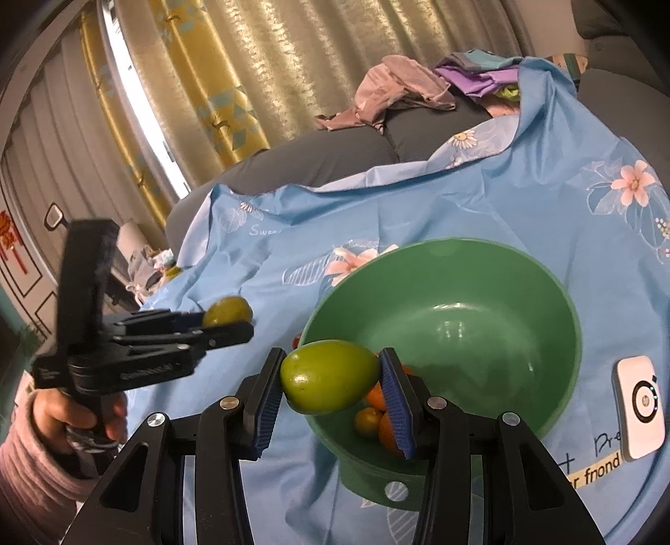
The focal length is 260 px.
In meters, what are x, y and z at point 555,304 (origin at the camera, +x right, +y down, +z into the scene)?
(0.159, 0.012, 0.134)

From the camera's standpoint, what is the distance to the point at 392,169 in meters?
0.532

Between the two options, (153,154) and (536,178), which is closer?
(536,178)

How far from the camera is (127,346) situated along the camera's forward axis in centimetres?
11.7

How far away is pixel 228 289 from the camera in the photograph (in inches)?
16.95

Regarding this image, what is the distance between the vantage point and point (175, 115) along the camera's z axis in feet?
2.651

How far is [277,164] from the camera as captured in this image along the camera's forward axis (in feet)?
2.023

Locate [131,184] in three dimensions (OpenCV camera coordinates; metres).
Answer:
(-1.107, -0.566, 1.009)

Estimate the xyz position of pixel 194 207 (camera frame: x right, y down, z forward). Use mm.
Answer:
(-430, -249, 692)

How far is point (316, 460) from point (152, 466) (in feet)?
0.487

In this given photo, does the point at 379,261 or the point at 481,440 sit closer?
the point at 481,440

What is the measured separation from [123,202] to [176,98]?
65.6cm

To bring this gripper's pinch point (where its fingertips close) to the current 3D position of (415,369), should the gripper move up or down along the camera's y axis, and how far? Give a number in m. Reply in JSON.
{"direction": "down", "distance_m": 0.038}

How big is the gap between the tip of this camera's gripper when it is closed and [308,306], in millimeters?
234

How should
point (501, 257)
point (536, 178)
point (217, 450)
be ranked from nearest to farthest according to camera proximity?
point (217, 450), point (501, 257), point (536, 178)

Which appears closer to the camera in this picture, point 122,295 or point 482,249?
point 482,249

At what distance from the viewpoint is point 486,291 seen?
214 millimetres

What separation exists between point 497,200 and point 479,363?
341mm

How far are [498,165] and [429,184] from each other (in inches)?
6.47

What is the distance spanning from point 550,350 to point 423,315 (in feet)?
0.443

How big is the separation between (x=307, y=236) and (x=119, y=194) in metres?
1.292

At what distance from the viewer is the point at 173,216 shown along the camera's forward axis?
2.393 feet

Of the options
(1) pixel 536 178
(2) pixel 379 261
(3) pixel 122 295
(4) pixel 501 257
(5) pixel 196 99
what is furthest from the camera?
(3) pixel 122 295

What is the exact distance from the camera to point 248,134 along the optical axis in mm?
936

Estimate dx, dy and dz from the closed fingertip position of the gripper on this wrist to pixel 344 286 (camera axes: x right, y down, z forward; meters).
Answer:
(0.009, -0.038, 0.108)

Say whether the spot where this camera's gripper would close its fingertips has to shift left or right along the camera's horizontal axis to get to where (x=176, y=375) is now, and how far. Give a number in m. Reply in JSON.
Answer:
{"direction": "left", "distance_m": 0.091}

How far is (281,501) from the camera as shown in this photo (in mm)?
155
